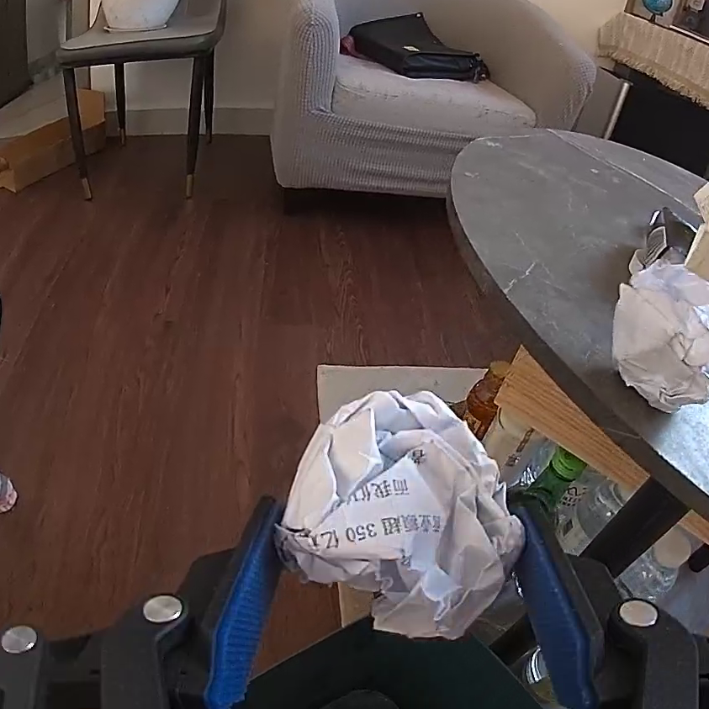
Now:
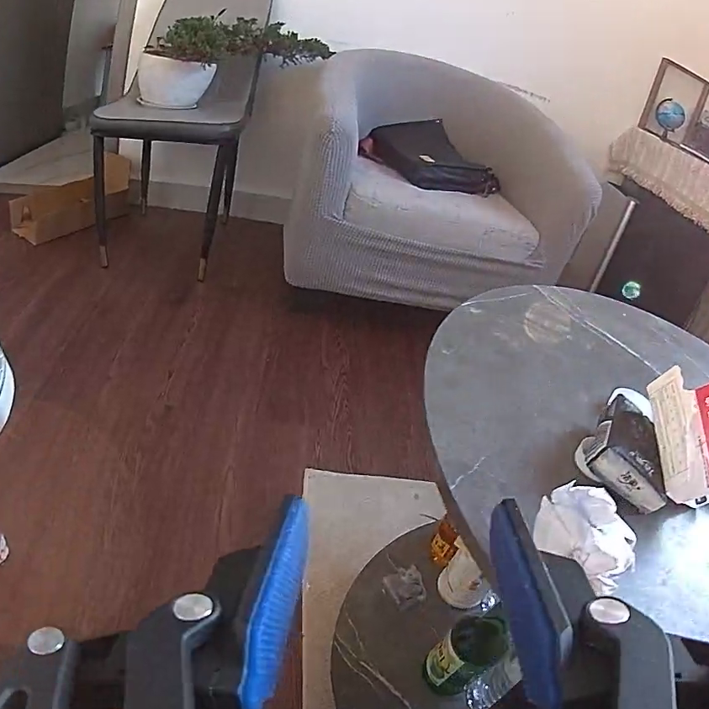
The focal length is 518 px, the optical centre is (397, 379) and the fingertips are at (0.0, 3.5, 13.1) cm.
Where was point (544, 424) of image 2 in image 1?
[589, 241]
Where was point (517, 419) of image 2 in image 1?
[558, 236]
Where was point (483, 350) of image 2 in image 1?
[508, 176]
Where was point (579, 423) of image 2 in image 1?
[625, 242]
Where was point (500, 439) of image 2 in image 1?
[546, 251]
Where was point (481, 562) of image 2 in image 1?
[541, 391]
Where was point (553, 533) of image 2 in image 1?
[643, 322]
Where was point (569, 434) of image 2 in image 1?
[617, 250]
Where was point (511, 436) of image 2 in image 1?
[557, 250]
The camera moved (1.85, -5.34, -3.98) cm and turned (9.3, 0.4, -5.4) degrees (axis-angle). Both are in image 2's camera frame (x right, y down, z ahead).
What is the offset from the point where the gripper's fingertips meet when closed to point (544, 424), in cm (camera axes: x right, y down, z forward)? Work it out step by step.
In image 1: (589, 241)
Lens distortion: too large to triangulate
Depth ≈ 32.9 cm
Right of the camera ≈ 9.7 cm
Down from the camera ≈ 2.9 cm
Offset = (right, down, depth) - fingertips = (9.7, 2.9, 32.9) - (0.0, 3.5, 13.1) = (9.7, -0.6, 19.8) cm
Would the fingertips close on that exact spot? no
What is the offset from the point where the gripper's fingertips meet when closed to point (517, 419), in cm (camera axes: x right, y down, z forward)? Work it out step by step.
In image 1: (558, 236)
Lens distortion: too large to triangulate
Depth ≈ 32.4 cm
Right of the camera ≈ 7.7 cm
Down from the camera ≈ 2.5 cm
Offset = (right, down, depth) - fingertips = (7.7, 2.5, 32.4) - (0.0, 3.5, 13.1) = (7.7, -1.0, 19.3) cm
Would the fingertips close on that exact spot? no
